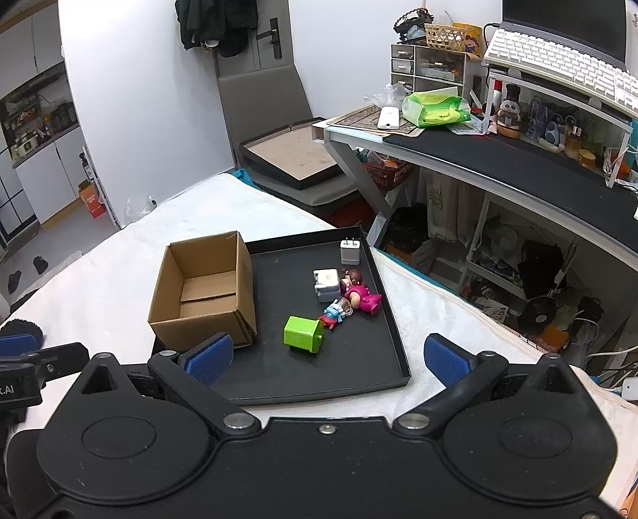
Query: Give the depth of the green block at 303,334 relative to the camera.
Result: 431 mm
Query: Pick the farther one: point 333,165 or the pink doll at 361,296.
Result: Point 333,165
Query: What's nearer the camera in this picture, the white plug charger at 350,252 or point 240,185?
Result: The white plug charger at 350,252
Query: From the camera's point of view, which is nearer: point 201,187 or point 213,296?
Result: Point 213,296
